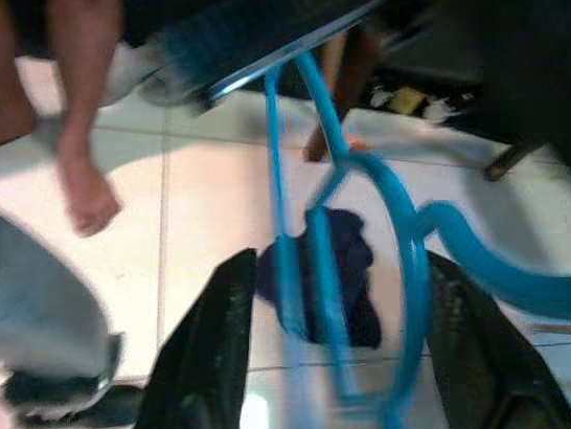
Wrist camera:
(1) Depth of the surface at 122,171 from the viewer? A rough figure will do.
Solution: 865 mm
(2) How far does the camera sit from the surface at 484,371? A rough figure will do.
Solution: 73 mm
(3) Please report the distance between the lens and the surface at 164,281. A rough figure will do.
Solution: 790 mm
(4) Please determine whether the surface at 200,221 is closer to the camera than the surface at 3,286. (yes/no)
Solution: no
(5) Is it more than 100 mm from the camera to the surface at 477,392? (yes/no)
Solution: no
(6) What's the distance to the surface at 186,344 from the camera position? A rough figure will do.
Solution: 77 mm
